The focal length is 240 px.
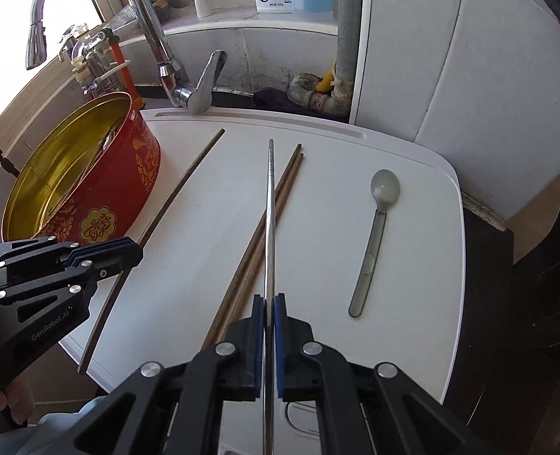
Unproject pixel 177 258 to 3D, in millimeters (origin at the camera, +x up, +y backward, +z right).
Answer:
(-29, -214, -98)

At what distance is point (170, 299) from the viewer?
0.195 meters

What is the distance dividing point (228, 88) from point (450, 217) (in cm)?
45.5

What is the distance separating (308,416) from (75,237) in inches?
10.52

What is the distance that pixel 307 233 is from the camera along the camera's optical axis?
216 mm

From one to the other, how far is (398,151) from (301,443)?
1.046ft

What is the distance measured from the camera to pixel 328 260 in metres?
0.203

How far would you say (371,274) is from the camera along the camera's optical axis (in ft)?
0.627

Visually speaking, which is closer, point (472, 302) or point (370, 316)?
point (370, 316)

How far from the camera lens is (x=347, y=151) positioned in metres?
0.263

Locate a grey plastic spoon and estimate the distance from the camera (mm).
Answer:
[376,231], 210 mm

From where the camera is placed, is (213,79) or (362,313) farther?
(213,79)

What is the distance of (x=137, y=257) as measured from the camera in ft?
0.505

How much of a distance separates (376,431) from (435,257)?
0.194 metres

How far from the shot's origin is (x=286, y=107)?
1.145ft

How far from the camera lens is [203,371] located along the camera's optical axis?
62 mm

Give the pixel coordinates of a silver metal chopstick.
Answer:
(271, 214)

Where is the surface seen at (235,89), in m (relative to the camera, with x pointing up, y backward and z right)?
(0.282, -0.429, -0.087)

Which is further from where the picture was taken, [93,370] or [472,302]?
[472,302]
